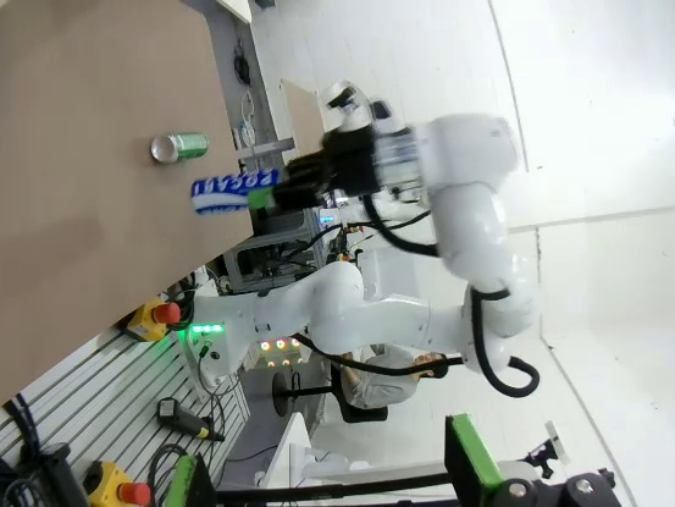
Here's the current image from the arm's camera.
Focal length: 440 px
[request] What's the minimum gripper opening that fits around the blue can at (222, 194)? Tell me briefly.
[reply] 4.7 cm
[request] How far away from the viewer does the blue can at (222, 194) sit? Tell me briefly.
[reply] 58.3 cm from the camera.
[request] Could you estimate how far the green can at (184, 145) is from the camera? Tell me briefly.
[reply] Around 70.9 cm.
